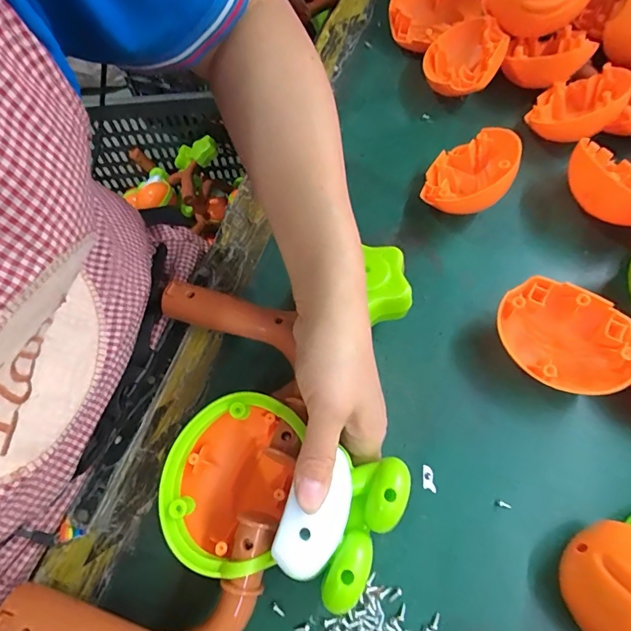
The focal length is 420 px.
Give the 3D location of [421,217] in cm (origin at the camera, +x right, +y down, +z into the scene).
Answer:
(9.5, -8.8, 37.7)

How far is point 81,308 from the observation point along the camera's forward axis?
0.813 ft

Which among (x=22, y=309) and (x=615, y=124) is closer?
(x=22, y=309)

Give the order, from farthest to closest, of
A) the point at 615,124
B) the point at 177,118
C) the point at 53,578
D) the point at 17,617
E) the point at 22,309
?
the point at 177,118
the point at 615,124
the point at 53,578
the point at 17,617
the point at 22,309

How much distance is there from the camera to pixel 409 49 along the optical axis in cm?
45.6

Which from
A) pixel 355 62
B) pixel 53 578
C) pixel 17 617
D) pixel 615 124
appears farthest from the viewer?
pixel 355 62

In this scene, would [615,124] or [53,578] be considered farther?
[615,124]

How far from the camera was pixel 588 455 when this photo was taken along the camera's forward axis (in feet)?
0.96

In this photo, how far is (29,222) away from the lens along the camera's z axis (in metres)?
0.17

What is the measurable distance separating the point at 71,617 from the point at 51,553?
0.166ft

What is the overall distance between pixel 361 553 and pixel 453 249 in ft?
0.84

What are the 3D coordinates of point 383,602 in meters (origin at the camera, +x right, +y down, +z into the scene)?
(0.041, 0.174, 0.255)

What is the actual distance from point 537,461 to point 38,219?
32.2 centimetres

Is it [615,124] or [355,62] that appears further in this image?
[355,62]

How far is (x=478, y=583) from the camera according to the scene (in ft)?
0.86

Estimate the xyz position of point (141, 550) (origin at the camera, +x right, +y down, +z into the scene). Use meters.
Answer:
(-0.112, 0.151, 0.270)

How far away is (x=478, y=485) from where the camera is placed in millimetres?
284

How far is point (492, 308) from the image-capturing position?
0.35m

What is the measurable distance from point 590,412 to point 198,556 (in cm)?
28.0

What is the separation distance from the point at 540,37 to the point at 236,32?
0.37 metres

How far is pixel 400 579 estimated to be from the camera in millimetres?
261

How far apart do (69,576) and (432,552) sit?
229 millimetres

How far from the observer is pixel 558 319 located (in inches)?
12.54
